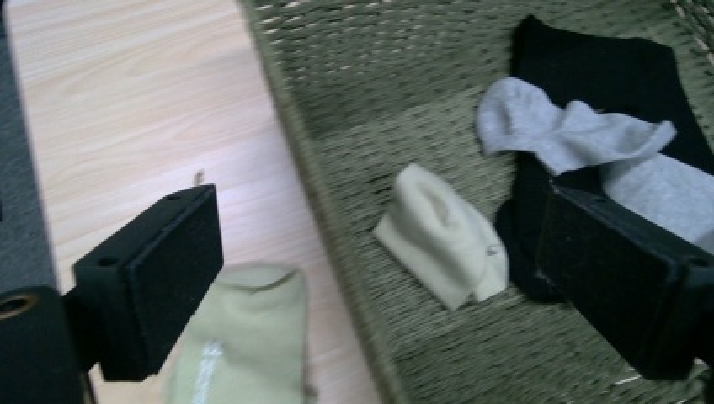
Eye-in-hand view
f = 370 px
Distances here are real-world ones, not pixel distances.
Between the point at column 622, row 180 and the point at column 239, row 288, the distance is 29.2 centimeters.
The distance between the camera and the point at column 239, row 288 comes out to 26.1 centimeters.
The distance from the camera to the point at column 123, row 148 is 28.2 centimeters.
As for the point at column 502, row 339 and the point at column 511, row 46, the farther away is the point at column 511, row 46.
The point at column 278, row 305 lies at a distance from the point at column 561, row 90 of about 28.5 centimeters.
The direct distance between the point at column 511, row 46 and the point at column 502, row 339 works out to 24.4 centimeters.
